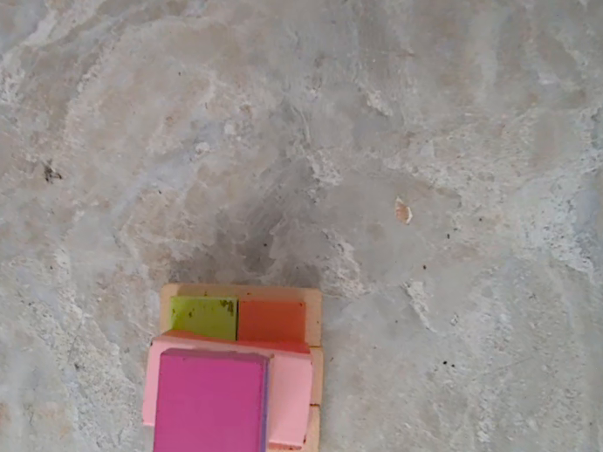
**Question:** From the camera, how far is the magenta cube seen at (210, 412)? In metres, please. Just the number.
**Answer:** 0.165

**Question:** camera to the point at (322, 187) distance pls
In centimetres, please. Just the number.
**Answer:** 29.1

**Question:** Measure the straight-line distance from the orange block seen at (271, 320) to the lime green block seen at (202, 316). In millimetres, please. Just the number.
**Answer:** 31

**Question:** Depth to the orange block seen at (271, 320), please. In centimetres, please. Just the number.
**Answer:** 25.6

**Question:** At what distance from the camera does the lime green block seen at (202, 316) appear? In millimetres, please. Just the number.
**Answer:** 256

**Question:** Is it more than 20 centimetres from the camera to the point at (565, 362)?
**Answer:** Yes

